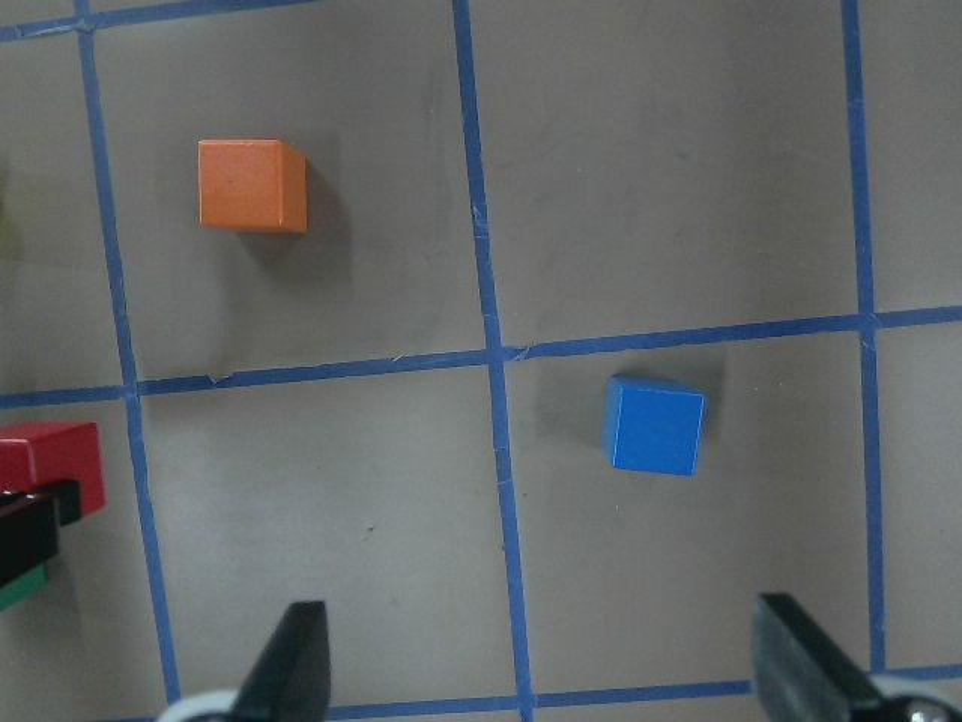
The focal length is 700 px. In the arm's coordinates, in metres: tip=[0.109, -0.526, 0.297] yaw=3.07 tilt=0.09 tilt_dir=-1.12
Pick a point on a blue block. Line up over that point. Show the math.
Blue block: at (653, 417)
Where the gripper would land: (525, 434)
Offset right in the image ≈ 0.074 m
Offset up in the image ≈ 0.016 m
Image right, in the arm's axes = (cos(yaw), sin(yaw)) = (cos(3.07), sin(3.07)) = (-0.997, 0.072)
Image up, in the arm's axes = (-sin(yaw), cos(yaw)) = (-0.072, -0.997)
Move = offset right × image right + offset up × image up = 0.074 × (-0.997, 0.072) + 0.016 × (-0.072, -0.997) = (-0.075, -0.011) m
Goal = tip + move = (0.109, -0.526) + (-0.075, -0.011) = (0.034, -0.537) m
Length of the move = √((-0.075)² + (-0.011)²) = 0.076 m
Already lined up (within 0.02 m)? 0.076 ≥ 0.02, so no
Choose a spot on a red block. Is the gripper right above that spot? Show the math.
Red block: at (41, 455)
Where the gripper would land: (525, 434)
Offset right in the image ≈ -0.235 m
Offset up in the image ≈ 0.011 m, ignoring height (the point only appears below the landing spot because of the viewpoint)
Image right, in the arm's axes = (cos(yaw), sin(yaw)) = (cos(3.07), sin(3.07)) = (-0.997, 0.072)
Image up, in the arm's axes = (-sin(yaw), cos(yaw)) = (-0.072, -0.997)
Move = offset right × image right + offset up × image up = -0.235 × (-0.997, 0.072) + 0.011 × (-0.072, -0.997) = (0.234, -0.028) m
Goal = tip + move = (0.109, -0.526) + (0.234, -0.028) = (0.343, -0.554) m
Length of the move = √(0.234² + (-0.028)²) = 0.236 m
Lined up (within 0.02 m)? 0.236 ≥ 0.02, so no
